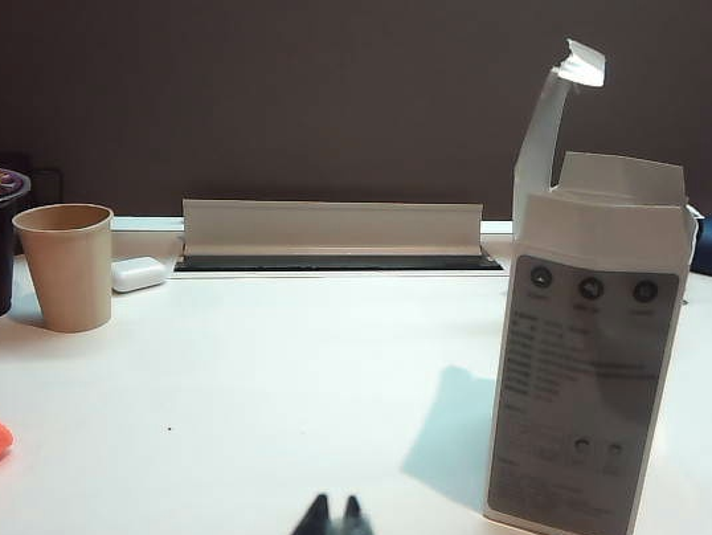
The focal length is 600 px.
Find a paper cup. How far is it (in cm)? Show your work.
Pixel: (69, 266)
Edges: (63, 204), (63, 331)
Size in the image = 331 − 204 = 127 px
True size ≈ 11.0 cm
Depth = focal length × true size / size in the image = 600 × 11.0 / 127 = 52.0 cm
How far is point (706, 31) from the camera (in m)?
0.770
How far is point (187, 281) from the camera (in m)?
0.625
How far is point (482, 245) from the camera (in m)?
0.795
